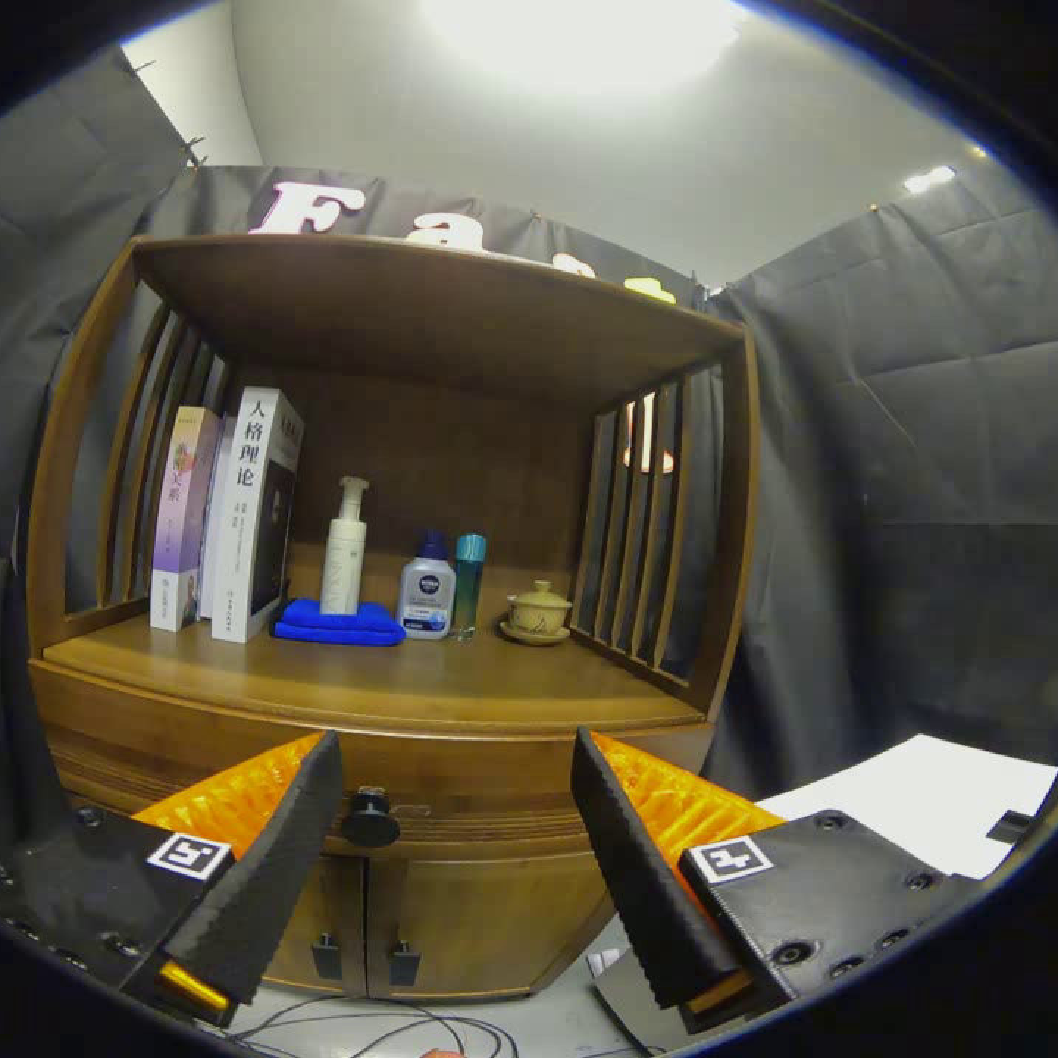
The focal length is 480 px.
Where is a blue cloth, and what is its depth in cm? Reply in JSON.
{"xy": [372, 629], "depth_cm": 48.3}
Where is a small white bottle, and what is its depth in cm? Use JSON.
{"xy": [346, 545], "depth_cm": 52.8}
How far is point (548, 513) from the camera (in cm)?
69.3
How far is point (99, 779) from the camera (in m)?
0.238
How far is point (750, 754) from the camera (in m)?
0.877
